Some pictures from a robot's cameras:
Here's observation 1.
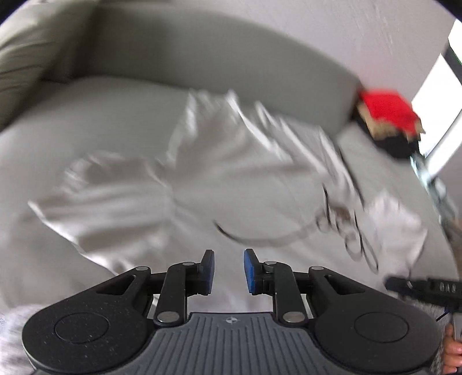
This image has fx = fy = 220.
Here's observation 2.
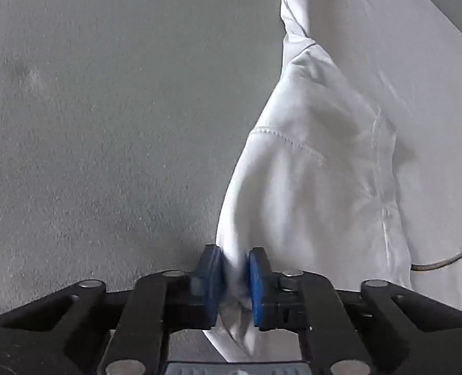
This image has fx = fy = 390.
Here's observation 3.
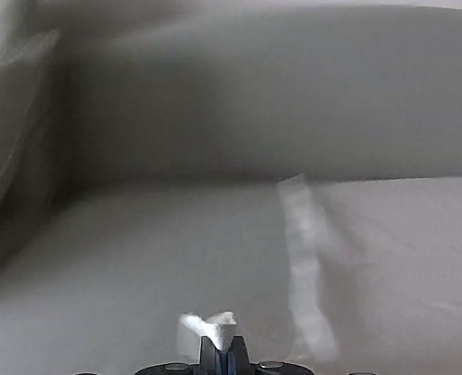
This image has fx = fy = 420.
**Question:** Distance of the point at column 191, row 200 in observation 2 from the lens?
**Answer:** 17.8 centimetres

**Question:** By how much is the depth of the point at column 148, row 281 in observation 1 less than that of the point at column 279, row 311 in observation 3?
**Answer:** 26.2 centimetres

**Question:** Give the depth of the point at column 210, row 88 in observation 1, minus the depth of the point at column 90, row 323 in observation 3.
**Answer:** 16.1 centimetres

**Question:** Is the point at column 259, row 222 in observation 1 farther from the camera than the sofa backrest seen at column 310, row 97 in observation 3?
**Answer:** no

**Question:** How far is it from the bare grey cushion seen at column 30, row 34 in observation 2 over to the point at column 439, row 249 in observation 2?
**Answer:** 30.5 centimetres

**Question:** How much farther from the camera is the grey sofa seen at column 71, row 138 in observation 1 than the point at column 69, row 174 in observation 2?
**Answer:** 7.0 centimetres

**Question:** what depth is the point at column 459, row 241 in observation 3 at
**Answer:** 40.6 centimetres

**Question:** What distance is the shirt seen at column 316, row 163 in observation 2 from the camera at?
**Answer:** 19.0 centimetres

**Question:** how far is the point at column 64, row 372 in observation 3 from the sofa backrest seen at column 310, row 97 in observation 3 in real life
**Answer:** 49.4 centimetres

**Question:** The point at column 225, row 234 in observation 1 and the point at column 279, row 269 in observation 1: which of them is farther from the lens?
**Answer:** the point at column 225, row 234 in observation 1

